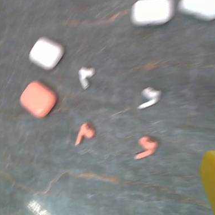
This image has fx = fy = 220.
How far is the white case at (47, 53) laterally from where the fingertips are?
Around 7.4 cm left.
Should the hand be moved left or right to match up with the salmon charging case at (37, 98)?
Looks like left.
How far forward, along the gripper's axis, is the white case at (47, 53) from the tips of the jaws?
Still 28.8 cm.
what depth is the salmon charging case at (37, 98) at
The camera is 35.1 cm from the salmon charging case at (37, 98).
